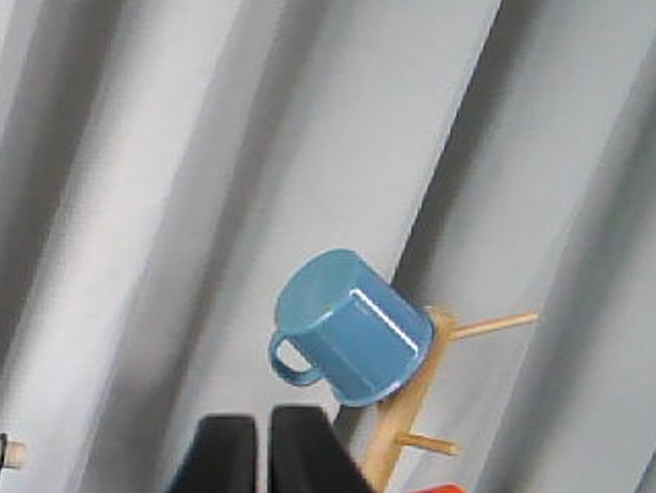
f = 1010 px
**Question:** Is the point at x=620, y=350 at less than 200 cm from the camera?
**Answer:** yes

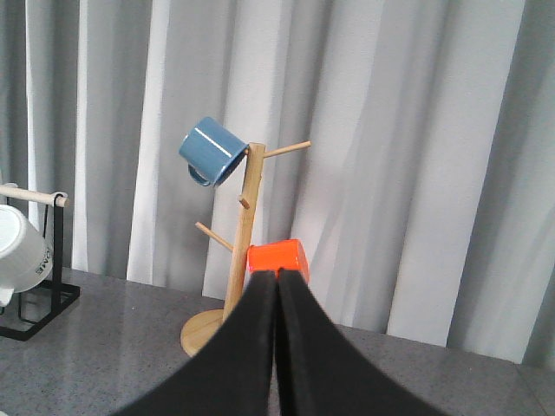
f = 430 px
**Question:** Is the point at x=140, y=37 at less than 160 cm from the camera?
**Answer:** yes

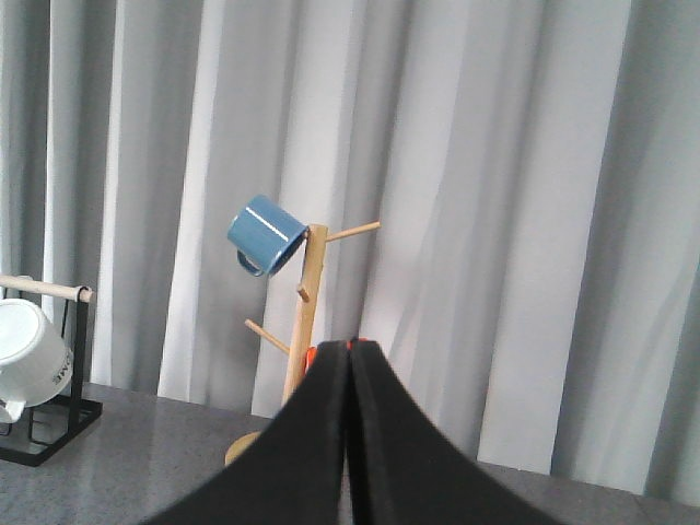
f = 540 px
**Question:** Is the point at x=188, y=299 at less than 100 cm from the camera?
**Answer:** yes

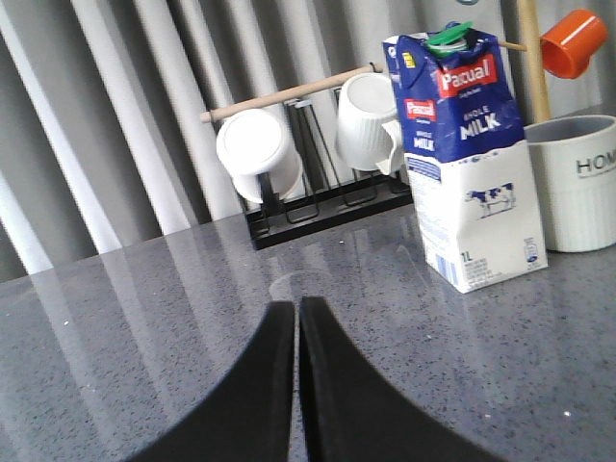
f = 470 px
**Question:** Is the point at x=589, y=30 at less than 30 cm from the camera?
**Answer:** no

